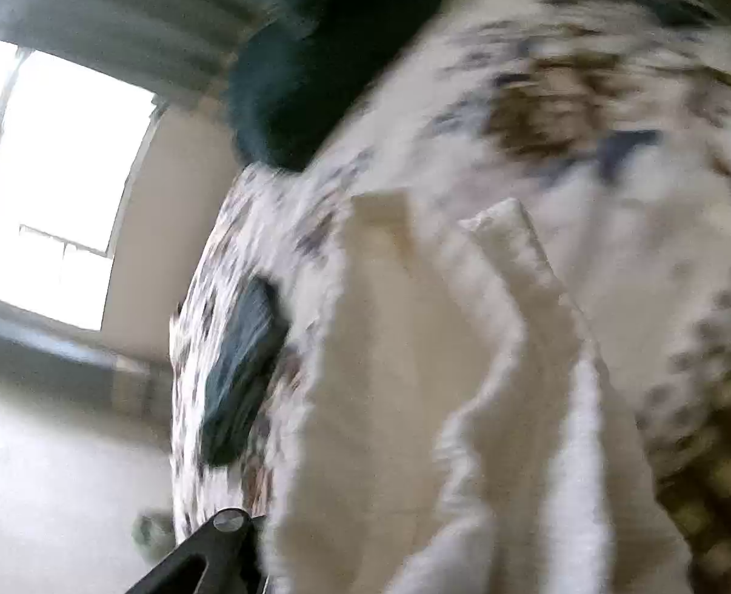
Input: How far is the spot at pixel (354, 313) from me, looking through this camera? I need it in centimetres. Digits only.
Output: 9.1
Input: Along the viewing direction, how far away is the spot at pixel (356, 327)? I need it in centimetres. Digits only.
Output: 9.0
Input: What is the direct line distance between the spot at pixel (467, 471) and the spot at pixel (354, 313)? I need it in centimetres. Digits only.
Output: 4.4
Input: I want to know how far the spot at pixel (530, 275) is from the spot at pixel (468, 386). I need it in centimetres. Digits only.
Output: 3.0
